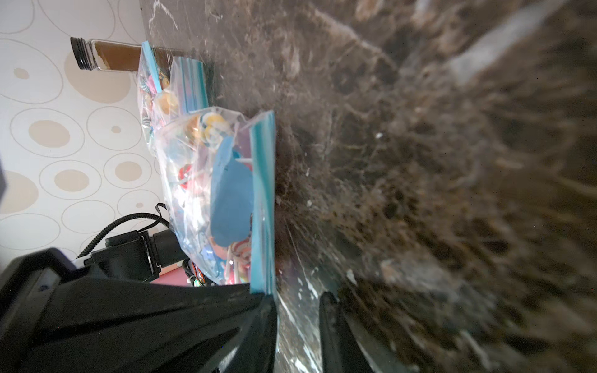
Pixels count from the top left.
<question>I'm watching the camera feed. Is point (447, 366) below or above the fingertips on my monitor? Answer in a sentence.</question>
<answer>In the photo, point (447, 366) is below the fingertips.</answer>
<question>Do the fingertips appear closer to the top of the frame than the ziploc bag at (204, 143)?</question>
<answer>No.</answer>
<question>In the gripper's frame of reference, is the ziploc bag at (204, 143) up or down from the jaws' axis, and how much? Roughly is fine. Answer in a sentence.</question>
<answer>You'd move 0.05 metres up.</answer>
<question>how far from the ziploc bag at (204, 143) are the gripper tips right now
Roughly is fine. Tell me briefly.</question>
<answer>0.10 metres in a straight line.</answer>
